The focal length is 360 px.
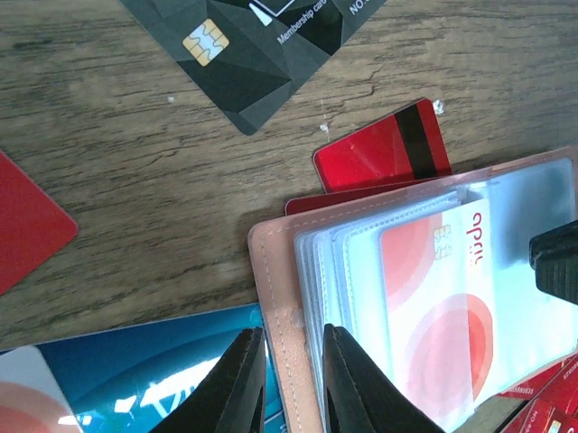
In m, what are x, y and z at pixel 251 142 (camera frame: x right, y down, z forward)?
(-0.013, -0.024, 0.107)

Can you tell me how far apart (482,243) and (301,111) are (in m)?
0.085

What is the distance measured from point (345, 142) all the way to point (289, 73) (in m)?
0.029

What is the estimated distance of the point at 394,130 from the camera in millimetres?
126

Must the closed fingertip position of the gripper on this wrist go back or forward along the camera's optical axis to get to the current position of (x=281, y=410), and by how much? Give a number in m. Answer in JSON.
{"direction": "forward", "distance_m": 0.025}

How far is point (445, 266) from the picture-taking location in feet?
0.409

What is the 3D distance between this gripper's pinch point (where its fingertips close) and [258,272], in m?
0.026

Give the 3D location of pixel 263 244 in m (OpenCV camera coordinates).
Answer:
(-0.009, 0.008, 0.109)

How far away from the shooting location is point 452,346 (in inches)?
5.16

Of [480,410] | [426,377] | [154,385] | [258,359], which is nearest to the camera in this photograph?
[258,359]

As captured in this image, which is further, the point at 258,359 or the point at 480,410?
the point at 480,410

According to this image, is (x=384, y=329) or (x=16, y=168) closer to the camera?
(x=16, y=168)

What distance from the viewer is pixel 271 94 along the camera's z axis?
0.108 meters

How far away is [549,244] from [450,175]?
4.6 centimetres

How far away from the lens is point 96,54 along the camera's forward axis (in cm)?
8.9

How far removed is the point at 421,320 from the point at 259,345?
6.6 cm

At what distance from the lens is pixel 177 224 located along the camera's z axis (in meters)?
0.101

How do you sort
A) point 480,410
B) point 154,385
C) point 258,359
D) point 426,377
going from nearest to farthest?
point 258,359 → point 154,385 → point 426,377 → point 480,410

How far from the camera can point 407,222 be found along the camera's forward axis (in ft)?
0.376

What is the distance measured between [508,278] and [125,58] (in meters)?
0.159

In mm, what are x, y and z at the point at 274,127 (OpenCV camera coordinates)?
(-6, -29, 110)

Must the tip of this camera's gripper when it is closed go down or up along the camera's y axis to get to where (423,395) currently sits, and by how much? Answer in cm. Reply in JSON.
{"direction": "down", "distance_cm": 2.9}

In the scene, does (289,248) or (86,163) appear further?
(289,248)

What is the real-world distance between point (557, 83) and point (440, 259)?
11.0 cm

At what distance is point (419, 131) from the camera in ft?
0.430

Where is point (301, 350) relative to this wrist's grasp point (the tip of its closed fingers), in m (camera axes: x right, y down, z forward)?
(0.002, 0.009, 0.023)

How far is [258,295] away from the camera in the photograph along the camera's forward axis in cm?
11.2
